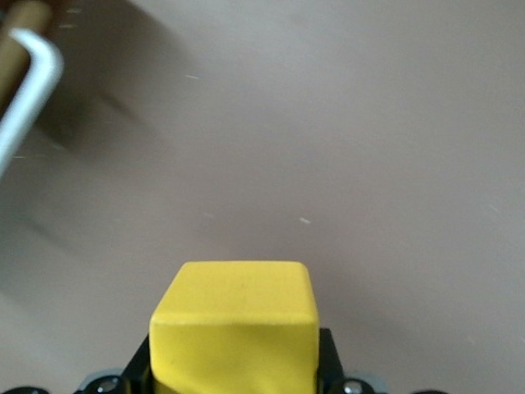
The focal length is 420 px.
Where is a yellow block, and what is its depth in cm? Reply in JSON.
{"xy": [236, 327], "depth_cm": 12.2}
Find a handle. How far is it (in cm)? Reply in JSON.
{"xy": [45, 71], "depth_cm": 29.4}
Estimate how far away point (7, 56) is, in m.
0.294
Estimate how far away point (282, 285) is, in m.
0.146
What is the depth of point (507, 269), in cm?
43.2
